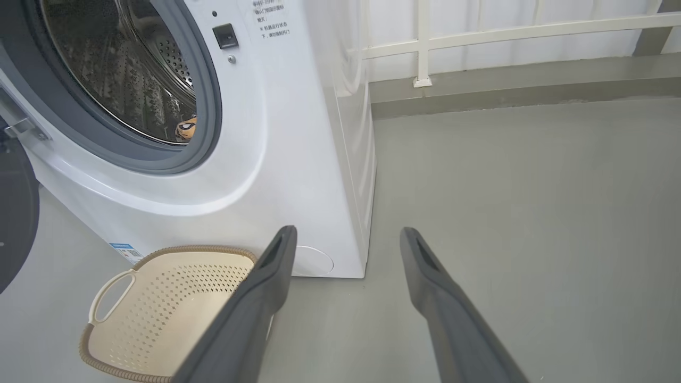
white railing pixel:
(x=479, y=35)
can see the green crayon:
No.
